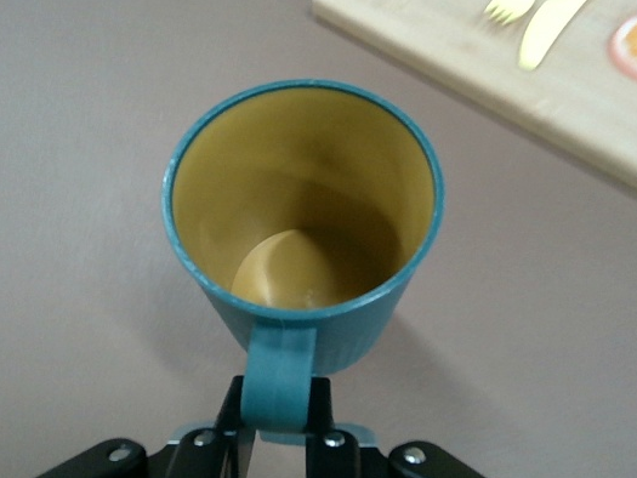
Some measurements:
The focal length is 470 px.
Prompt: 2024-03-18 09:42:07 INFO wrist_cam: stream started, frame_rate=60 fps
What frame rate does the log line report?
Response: 60 fps

Prompt: Would you say point 144,374 or point 533,137 is farther from the camera?
Response: point 533,137

Prompt: how much further back is point 476,81 compared to the thin handle @ 279,374
(Unit: inches) Digits only.
Response: 7.4

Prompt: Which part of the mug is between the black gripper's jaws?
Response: its handle

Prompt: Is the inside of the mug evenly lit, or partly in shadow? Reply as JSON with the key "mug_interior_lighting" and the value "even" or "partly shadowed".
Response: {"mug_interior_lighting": "partly shadowed"}

Prompt: How much is the distance from point 476,81 to the thin handle @ 279,374? (Unit: inches) Digits only.
Response: 10.2

Prompt: What's the range from the camera to point 191,28? (Unit: inches) Digits only.
Response: 14.5

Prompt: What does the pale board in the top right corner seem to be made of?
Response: wood

